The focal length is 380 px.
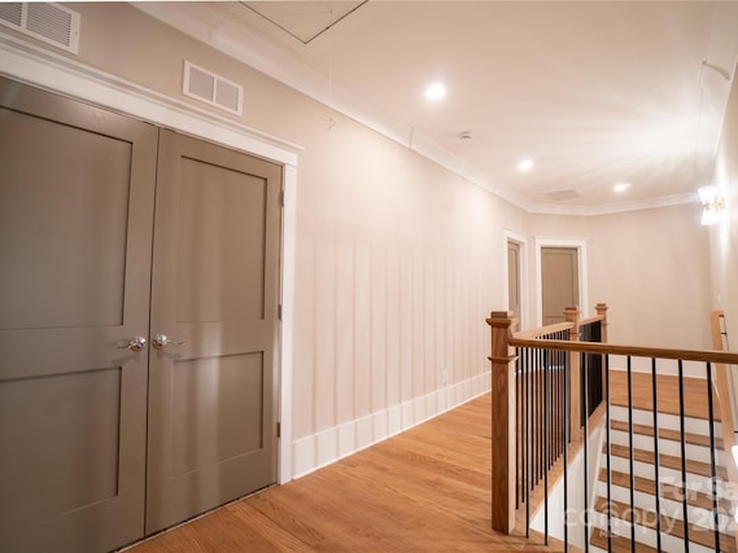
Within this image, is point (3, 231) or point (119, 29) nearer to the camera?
point (3, 231)

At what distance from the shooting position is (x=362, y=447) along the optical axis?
301 centimetres

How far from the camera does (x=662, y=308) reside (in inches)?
227

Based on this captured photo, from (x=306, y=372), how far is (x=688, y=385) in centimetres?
555

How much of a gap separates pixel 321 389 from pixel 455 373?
205 cm

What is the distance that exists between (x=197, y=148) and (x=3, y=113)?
78 cm

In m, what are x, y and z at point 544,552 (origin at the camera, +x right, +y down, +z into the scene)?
(0.84, 1.33, 1.80)

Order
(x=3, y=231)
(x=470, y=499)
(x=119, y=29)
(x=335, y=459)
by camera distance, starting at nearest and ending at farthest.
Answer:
(x=3, y=231)
(x=119, y=29)
(x=470, y=499)
(x=335, y=459)

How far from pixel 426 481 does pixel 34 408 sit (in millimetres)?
2153

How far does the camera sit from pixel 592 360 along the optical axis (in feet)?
12.8

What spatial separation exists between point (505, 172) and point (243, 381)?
4095 mm

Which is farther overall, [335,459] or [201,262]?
[335,459]

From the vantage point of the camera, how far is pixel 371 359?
3156 mm

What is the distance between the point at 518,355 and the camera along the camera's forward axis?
208cm

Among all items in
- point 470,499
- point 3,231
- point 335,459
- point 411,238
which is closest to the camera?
point 3,231

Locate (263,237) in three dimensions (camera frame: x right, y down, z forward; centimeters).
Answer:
(-67, -25, 244)

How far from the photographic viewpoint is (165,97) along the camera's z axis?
200 centimetres

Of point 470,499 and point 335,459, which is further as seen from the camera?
point 335,459

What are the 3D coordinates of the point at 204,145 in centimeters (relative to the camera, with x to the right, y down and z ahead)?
(-93, -74, 217)

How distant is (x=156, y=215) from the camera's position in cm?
198

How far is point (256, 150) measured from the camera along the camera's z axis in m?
2.39

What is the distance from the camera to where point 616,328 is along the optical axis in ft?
20.3

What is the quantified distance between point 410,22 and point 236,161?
4.30ft
